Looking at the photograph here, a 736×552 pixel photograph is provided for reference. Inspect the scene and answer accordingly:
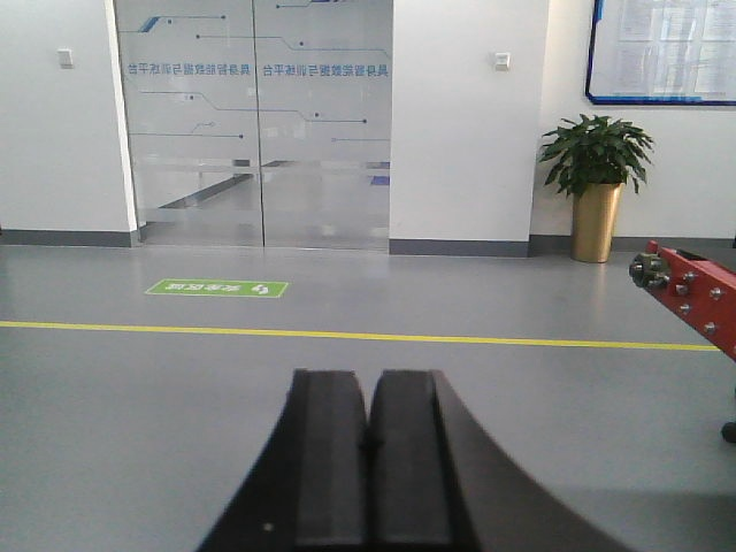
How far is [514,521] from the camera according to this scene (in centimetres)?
7.8

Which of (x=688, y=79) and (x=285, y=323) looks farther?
(x=688, y=79)

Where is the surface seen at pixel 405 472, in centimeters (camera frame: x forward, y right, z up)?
(9.3, 0.6, -3.5)

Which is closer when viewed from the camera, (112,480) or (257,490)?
(257,490)

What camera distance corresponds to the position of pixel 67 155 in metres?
3.827

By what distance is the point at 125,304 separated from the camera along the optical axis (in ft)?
9.372

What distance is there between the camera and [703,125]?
3747 millimetres

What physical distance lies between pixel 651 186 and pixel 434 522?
425.8cm

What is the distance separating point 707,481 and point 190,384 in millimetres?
1657

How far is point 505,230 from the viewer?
376.4cm

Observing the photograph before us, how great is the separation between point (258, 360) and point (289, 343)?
0.194 m

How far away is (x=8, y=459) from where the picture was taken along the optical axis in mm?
1625

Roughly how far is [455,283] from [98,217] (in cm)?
249.1

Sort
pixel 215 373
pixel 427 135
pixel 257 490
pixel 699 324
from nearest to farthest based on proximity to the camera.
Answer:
1. pixel 257 490
2. pixel 699 324
3. pixel 215 373
4. pixel 427 135

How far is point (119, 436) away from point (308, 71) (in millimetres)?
2618

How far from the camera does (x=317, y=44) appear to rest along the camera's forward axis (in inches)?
142.09

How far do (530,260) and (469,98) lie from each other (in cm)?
111.7

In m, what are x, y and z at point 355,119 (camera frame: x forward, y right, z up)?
(3.698, -0.090, 0.913)

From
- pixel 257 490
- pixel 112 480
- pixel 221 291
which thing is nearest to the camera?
pixel 257 490

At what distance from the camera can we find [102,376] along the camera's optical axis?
211.8cm

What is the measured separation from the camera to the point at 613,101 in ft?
12.273

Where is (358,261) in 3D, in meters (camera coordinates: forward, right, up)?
(3.647, -0.073, -0.020)

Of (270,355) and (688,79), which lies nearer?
(270,355)
